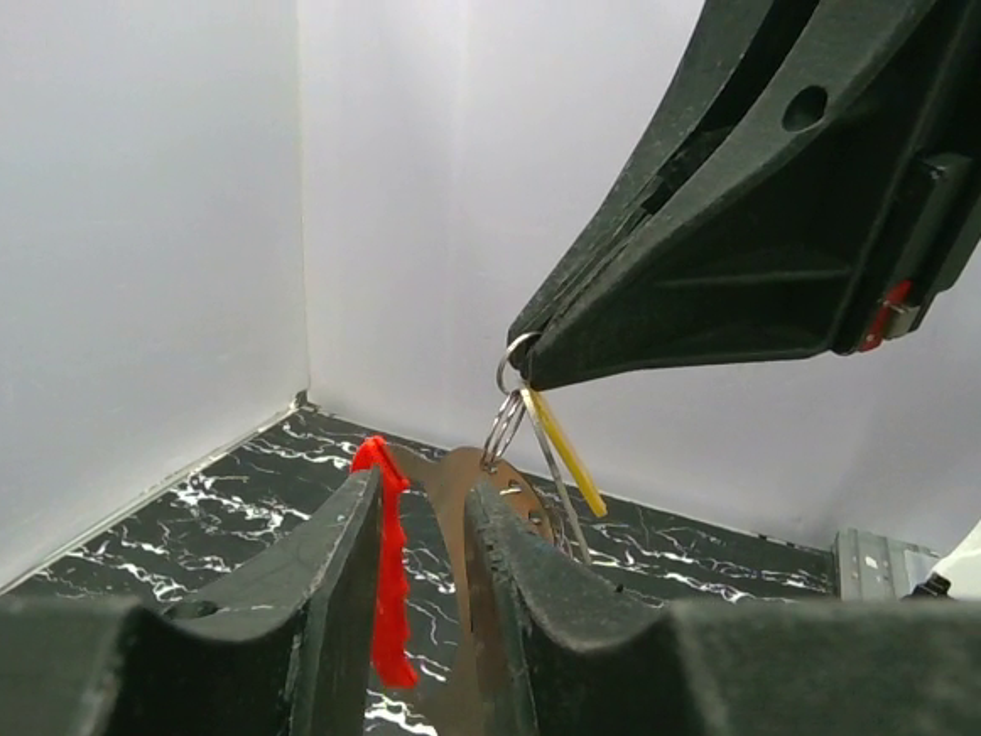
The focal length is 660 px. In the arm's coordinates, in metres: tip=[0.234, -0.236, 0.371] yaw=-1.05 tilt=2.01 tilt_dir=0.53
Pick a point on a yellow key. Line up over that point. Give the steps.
Yellow key: pixel (551, 426)
Going straight down, the gripper lands: below the picture
Offset right in the picture ≈ 0.032 m
Offset up in the picture ≈ 0.022 m
Picture right, in the arm's axes = (cos(yaw), sin(yaw)) = (cos(-1.05), sin(-1.05)) = (0.498, -0.867)
Picture up, in the arm's axes = (-sin(yaw), cos(yaw)) = (0.867, 0.498)
Move = offset right · picture right + offset up · picture up = 0.032 · (0.498, -0.867) + 0.022 · (0.867, 0.498) = (0.035, -0.017) m
Target = tip + move = (0.234, -0.236) + (0.035, -0.017) = (0.269, -0.253) m
Length of the move = √(0.035² + (-0.017)²) = 0.039 m
Lined up before moving (within 0.02 m)? 0.039 ≥ 0.02, so no
